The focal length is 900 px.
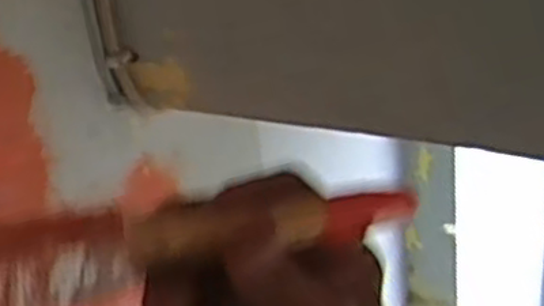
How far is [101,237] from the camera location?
0.955ft

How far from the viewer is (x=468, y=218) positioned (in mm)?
2783

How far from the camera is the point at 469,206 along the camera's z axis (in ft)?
8.935

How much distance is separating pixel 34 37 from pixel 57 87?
37 mm

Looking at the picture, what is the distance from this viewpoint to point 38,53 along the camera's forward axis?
57.4 cm

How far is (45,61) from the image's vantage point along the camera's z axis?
1.893 ft

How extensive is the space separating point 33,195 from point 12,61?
0.088 m

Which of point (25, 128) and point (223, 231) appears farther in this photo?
point (25, 128)

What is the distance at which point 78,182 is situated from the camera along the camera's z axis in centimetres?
60.9

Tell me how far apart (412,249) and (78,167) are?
3.634 feet

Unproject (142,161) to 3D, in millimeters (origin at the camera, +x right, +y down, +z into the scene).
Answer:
(-98, 6, 678)

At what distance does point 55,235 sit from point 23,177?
0.913 feet

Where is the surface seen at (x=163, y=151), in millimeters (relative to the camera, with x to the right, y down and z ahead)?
(-87, -1, 718)

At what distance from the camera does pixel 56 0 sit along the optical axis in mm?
565

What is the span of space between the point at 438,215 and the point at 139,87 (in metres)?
1.061

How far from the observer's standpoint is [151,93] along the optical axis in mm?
618

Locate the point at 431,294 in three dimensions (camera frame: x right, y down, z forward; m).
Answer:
(0.291, 0.258, 1.675)

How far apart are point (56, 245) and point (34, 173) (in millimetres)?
284

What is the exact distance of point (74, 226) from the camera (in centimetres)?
28.6
